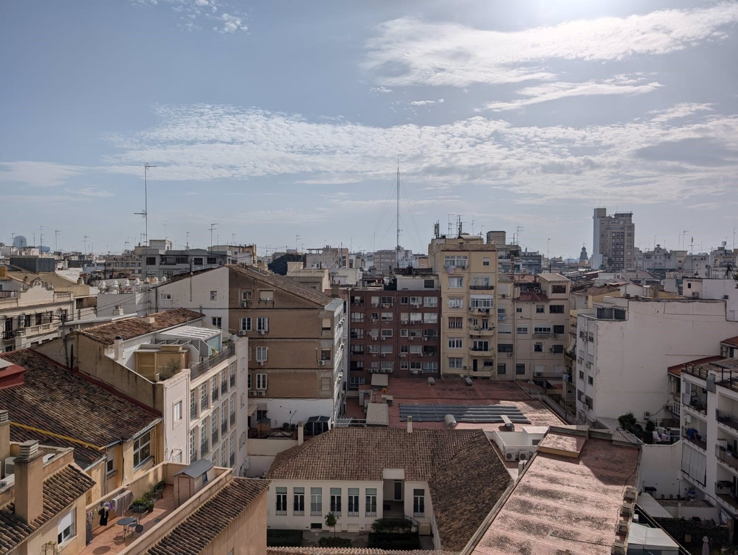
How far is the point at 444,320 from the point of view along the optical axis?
194 ft

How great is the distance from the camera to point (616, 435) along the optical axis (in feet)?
102

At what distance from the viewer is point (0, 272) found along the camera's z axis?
41125 mm

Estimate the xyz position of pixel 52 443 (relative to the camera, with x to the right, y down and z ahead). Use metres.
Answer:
(-10.58, 5.53, 18.22)

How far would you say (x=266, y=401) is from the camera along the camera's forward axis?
41312mm

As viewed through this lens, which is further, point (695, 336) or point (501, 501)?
point (695, 336)

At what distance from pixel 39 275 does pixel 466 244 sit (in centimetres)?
4293

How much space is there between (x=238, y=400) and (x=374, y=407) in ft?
34.8

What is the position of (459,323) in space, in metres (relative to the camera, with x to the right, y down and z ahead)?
(9.84, 4.95, 59.03)

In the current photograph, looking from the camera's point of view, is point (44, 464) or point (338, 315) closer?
point (44, 464)

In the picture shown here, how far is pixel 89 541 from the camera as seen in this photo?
13.2 metres

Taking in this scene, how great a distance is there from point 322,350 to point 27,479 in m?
31.2

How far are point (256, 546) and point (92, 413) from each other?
32.4 feet

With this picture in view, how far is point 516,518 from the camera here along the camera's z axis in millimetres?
19734

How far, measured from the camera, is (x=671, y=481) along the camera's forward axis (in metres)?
34.2

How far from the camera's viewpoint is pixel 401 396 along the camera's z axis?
47188 millimetres

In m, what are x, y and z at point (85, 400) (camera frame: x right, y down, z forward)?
(-11.68, 5.08, 22.48)

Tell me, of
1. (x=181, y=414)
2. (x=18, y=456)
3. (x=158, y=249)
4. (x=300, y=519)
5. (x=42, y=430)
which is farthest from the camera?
(x=158, y=249)

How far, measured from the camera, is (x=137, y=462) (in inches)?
875

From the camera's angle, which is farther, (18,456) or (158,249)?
(158,249)

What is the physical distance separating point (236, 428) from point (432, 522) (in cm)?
1381

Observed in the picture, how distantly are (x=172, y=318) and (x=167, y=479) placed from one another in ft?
63.1

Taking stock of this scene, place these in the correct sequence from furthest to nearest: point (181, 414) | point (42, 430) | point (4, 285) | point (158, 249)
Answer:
point (158, 249), point (4, 285), point (181, 414), point (42, 430)
